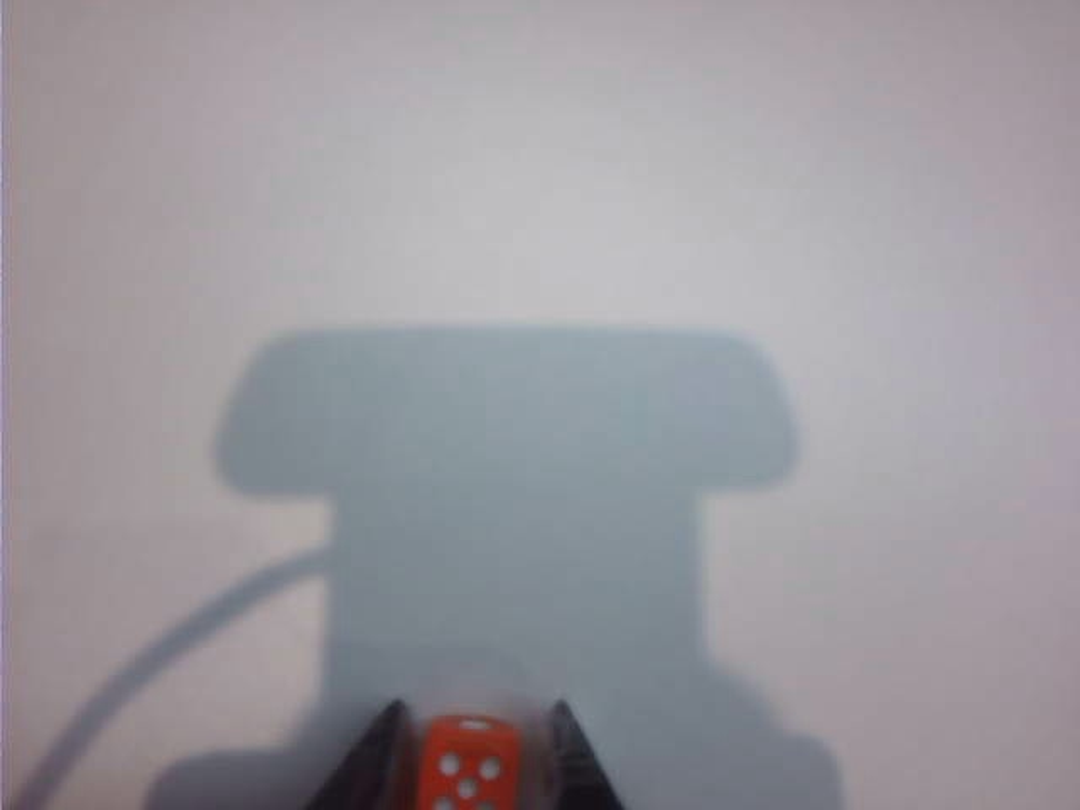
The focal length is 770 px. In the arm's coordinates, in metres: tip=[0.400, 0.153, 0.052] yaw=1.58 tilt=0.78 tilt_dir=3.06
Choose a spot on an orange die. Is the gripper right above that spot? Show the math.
Orange die: at (469, 760)
Going straight down, the gripper lands at: (479, 686)
Gap right in the picture ≈ -0.001 m
Gap up in the picture ≈ -0.007 m
Picture right, in the arm's axes = (cos(yaw), sin(yaw)) = (cos(1.58), sin(1.58)) = (-0.009, 1.000)
Picture up, in the arm's axes = (-sin(yaw), cos(yaw)) = (-1.000, -0.009)
Move = gap right × picture right + gap up × picture up = -0.001 × (-0.009, 1.000) + (-0.007) × (-1.000, -0.009) = (0.007, -0.001) m
Goal = tip + move = (0.400, 0.153) + (0.007, -0.001) = (0.407, 0.152) m
Length of the move = √(0.007² + (-0.001)²) = 0.007 m
Lined up (within 0.02 m)? 0.007 < 0.02, so yes
